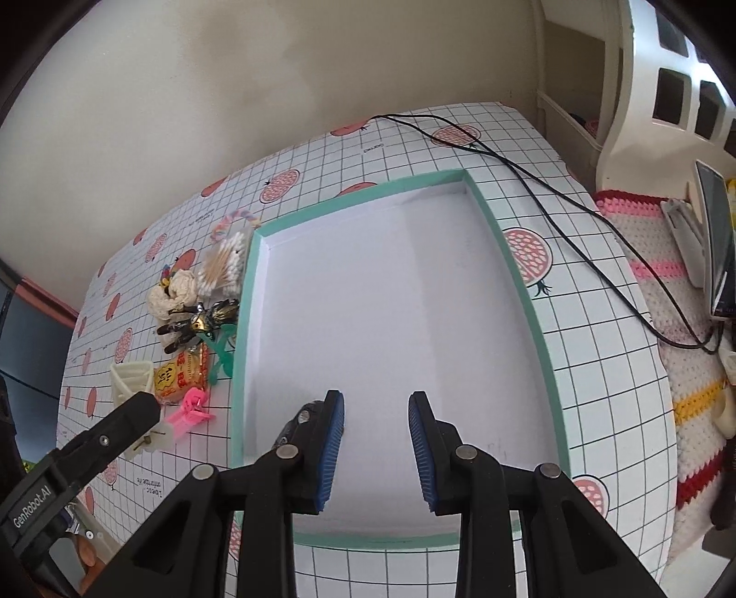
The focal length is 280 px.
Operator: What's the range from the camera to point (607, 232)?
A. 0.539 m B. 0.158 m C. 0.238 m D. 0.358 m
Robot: C. 0.238 m
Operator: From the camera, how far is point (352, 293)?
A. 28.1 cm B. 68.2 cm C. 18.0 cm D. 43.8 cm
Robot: A. 28.1 cm
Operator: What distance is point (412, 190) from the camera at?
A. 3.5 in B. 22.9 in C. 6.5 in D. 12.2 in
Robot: D. 12.2 in
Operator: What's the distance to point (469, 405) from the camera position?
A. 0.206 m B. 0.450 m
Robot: A. 0.206 m
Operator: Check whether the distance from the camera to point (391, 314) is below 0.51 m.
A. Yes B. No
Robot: A. Yes
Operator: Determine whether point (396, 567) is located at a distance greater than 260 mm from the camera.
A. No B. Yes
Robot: A. No
